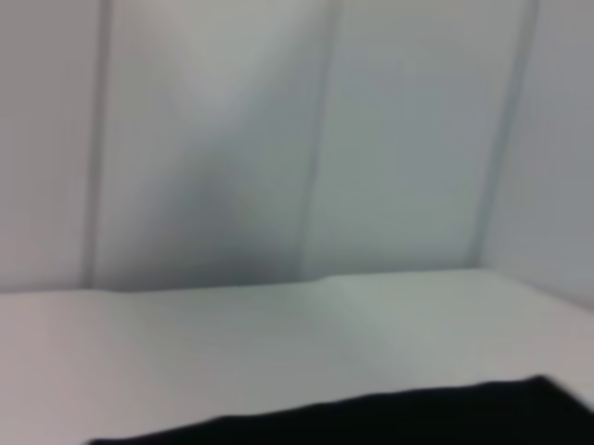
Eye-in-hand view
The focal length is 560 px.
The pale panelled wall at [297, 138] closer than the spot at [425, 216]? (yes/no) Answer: yes
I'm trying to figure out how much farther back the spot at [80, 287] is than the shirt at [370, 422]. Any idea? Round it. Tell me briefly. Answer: 26cm more distance.
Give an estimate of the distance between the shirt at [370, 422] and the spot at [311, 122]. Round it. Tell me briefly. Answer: 48cm
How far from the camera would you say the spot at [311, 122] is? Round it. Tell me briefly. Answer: Around 88cm.
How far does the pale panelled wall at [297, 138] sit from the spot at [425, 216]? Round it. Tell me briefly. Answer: Approximately 33cm.
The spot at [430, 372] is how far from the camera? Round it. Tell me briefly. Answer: Estimated at 67cm.
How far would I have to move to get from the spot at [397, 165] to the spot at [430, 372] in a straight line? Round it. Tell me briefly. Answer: Around 43cm, point to point.
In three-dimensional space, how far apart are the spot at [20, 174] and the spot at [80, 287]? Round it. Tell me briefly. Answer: Roughly 18cm.
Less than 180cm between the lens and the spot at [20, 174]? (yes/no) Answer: yes
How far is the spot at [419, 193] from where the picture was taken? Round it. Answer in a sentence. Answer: I'd say 104cm.
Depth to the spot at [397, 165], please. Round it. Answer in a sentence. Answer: I'd estimate 100cm.
